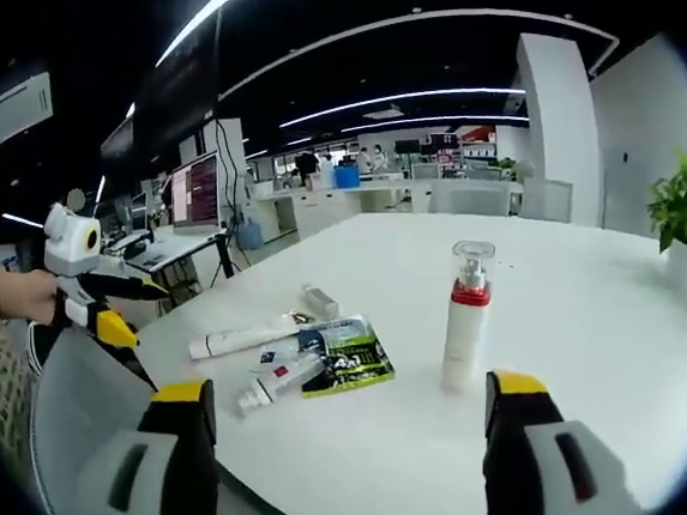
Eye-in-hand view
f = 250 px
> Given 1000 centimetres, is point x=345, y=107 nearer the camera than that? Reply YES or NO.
YES
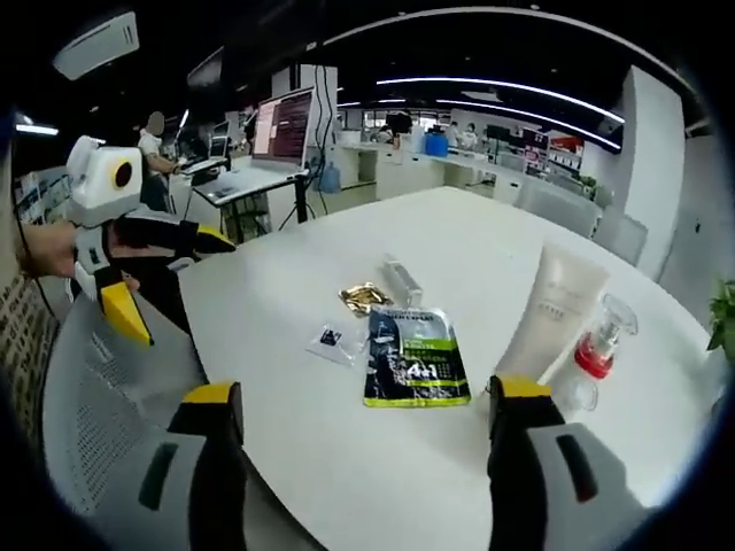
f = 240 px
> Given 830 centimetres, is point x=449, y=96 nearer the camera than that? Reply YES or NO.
YES
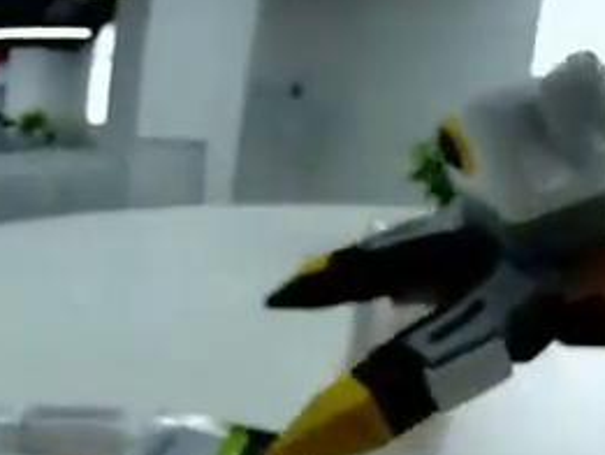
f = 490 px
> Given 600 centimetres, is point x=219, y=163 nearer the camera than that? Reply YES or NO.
YES
